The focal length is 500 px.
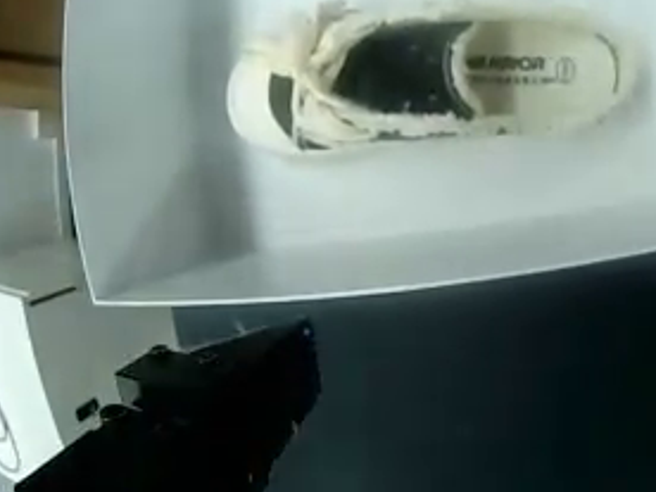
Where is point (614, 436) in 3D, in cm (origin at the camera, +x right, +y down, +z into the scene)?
(20.9, 16.2, 33.2)

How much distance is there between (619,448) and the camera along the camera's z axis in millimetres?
333

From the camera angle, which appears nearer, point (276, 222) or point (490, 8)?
point (490, 8)

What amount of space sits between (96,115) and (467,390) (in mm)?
314

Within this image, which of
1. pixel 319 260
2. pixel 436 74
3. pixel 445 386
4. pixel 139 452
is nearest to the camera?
pixel 139 452

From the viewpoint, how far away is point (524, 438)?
0.354 meters

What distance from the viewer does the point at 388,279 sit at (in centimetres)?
22.9

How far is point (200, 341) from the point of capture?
0.425 meters

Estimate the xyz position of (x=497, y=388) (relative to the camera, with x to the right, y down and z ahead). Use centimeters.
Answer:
(11.9, 11.0, 35.1)

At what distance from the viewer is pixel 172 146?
0.356m

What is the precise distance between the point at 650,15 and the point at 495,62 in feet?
0.398

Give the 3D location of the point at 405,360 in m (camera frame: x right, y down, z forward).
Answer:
(0.054, 0.086, 0.368)

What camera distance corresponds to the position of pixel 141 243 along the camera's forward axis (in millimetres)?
319

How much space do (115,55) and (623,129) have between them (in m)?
0.343

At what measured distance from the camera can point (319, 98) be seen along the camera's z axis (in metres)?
0.269

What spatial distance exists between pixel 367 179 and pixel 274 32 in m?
0.120

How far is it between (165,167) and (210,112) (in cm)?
6.1

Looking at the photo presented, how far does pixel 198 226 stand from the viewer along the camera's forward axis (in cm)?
38.6

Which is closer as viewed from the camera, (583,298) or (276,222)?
(583,298)

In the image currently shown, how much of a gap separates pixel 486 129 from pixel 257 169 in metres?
0.187

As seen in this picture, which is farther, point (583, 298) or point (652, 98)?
point (583, 298)

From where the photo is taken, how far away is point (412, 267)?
248 millimetres

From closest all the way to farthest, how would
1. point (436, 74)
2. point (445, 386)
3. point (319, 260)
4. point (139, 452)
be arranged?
point (139, 452), point (436, 74), point (319, 260), point (445, 386)
